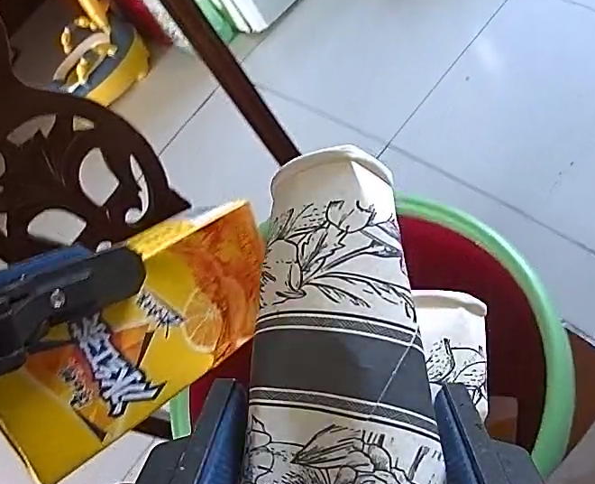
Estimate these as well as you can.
> Compute the depth of the carton at <123, 355> in camera coordinates. Round it.
It's about 19 cm away.
> Distance from pixel <396, 390> to the carton at <123, 355>? Round it.
I'd say 12 cm.
> ok so pixel <310, 25> and the squashed paper cup at <340, 347>, which one is further away from the camera in this shot
Pixel <310, 25> is the more distant one.
> Between the squashed paper cup at <340, 347> and pixel <67, 114>, how far is it? Round it.
Around 39 cm, point to point.
> What is the depth value of pixel <531, 230>? Round it.
Pixel <531, 230> sits about 98 cm away.
> How far does pixel <4, 410> lie from the point of view of this shot? Round it.
About 16 cm.
